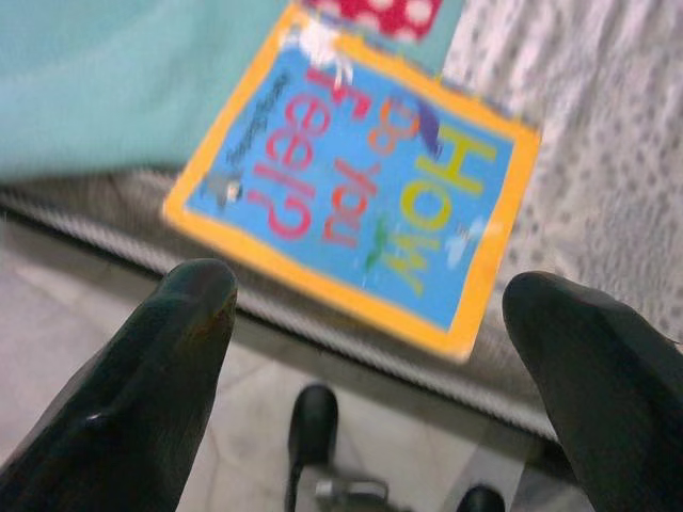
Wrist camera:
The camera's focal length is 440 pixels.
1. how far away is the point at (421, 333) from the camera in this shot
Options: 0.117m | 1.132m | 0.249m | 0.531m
0.249m
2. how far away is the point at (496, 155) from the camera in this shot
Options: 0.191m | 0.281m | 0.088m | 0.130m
0.281m
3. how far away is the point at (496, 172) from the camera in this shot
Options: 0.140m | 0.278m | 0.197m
0.278m
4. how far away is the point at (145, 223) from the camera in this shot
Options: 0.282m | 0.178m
0.282m
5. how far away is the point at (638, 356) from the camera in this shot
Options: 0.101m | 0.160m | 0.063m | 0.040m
0.063m
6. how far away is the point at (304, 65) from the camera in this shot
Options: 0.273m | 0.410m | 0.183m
0.273m
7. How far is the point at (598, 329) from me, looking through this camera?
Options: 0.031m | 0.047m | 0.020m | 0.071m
0.071m
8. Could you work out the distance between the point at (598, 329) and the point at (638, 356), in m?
0.008m.
